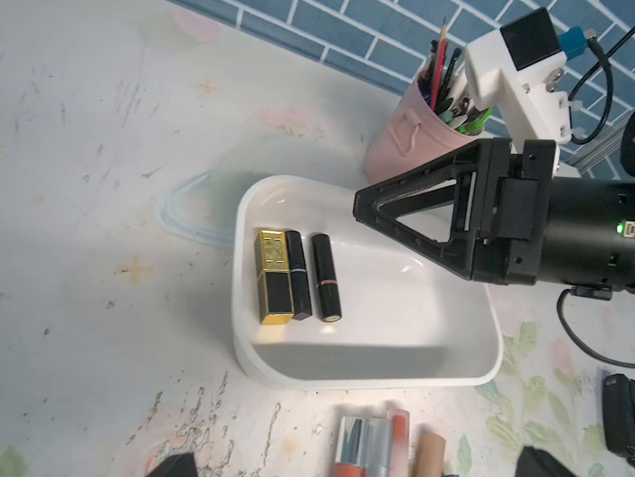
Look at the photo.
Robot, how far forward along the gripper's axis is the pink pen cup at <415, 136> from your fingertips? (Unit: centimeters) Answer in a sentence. The approach-axis offset between the TCP and the pink pen cup at <415, 136> is 32.0 centimeters.
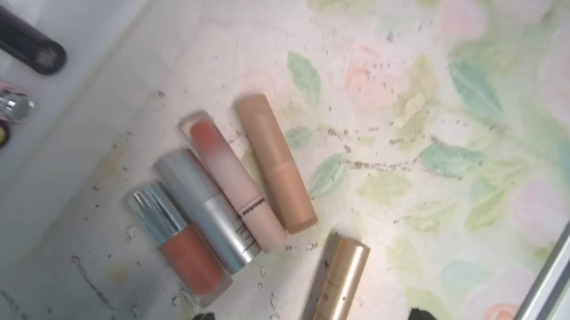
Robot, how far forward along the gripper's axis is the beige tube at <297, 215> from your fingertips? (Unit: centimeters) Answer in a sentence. The approach-axis offset between the TCP and the beige tube at <297, 215> is 6.3 centimeters.
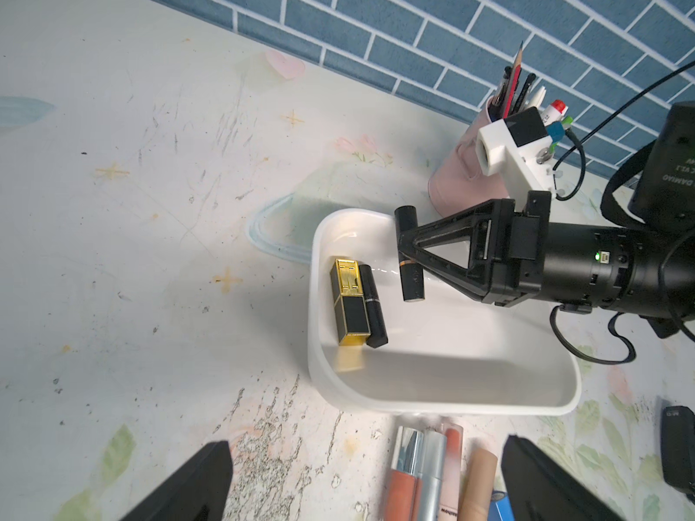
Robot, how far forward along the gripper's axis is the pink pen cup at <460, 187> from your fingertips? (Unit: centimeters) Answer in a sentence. The approach-axis offset between the TCP and the pink pen cup at <460, 187> is 30.1 centimeters.
